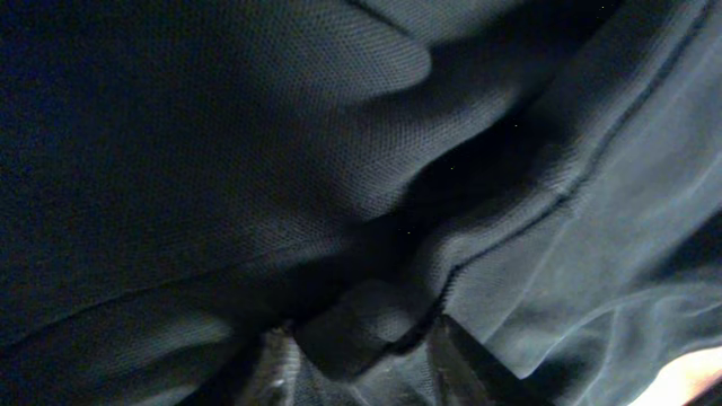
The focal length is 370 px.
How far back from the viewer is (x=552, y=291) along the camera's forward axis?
160 mm

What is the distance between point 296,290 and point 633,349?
207 mm

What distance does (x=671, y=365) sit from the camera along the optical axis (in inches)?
9.58

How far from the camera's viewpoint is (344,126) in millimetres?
91

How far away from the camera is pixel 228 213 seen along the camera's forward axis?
0.09 meters

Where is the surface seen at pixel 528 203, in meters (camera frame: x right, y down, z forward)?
(0.048, 0.000, 0.108)

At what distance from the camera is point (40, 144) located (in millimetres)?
71

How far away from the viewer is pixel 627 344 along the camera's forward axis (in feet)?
0.66

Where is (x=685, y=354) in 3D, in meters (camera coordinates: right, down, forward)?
(0.214, 0.101, 0.242)

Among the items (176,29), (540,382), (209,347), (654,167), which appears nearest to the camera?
(176,29)

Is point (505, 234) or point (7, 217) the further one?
point (505, 234)

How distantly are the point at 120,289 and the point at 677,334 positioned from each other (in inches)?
10.93

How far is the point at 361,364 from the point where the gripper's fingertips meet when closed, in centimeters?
1.4

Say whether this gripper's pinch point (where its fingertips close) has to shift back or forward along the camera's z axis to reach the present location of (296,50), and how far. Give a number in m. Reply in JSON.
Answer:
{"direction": "back", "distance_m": 0.017}

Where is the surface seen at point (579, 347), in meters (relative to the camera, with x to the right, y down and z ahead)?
(0.108, 0.073, 0.183)

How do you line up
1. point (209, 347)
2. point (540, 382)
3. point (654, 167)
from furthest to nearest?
point (540, 382) > point (654, 167) > point (209, 347)

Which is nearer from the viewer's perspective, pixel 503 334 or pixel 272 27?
pixel 272 27

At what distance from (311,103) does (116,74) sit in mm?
39

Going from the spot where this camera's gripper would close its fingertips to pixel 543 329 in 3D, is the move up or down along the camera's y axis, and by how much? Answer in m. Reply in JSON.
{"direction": "down", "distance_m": 0.024}

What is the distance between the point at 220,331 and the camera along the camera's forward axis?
0.10 meters

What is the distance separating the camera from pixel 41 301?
0.08 metres

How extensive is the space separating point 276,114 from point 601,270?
0.16 meters

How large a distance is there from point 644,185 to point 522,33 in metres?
0.09

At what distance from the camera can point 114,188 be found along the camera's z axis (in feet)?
0.26

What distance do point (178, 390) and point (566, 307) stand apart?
15.9 cm

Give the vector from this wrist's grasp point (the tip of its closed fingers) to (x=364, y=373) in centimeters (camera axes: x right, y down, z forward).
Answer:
(0.1, 1.5, 0.9)

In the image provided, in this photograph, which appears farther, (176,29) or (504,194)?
(504,194)
